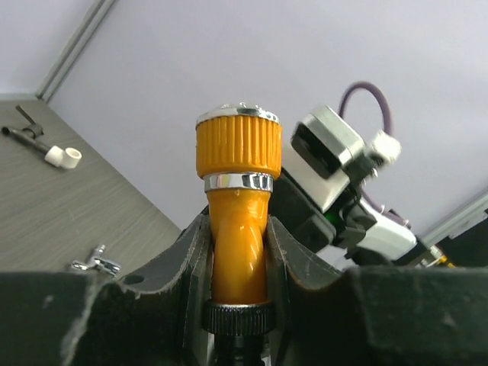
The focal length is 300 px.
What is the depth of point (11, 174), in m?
0.557
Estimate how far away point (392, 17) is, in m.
0.666
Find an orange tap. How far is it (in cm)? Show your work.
Location: (239, 135)
Opposite edges: (239, 104), (239, 303)
Span in pixels = 303 - 104 = 199 px
Actual span ~ 7.5 cm
Depth = focal length * actual span / span in pixels = 300 * 7.5 / 199 = 11.3 cm
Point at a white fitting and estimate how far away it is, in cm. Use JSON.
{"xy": [69, 158], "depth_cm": 64.0}
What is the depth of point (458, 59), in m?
0.671
